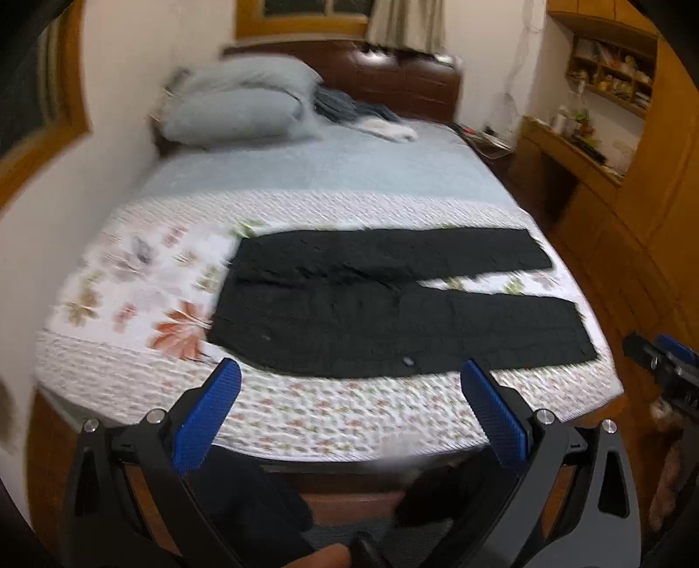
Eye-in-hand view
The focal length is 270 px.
Input: From this vantage point, how far off is the flowered quilt at pixel (144, 283), in centimetres? Digits only. It may not be in the frame, in which case answer "N/A".
Output: 54.2
Input: How far does point (215, 361) sit from point (344, 255), in centimetres? Digits only.
Output: 38.0
Input: Which is farther from the spot the photo was taken from, point (347, 406) or point (429, 338)?
Output: point (429, 338)
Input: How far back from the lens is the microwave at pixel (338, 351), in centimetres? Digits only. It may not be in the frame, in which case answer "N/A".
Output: N/A
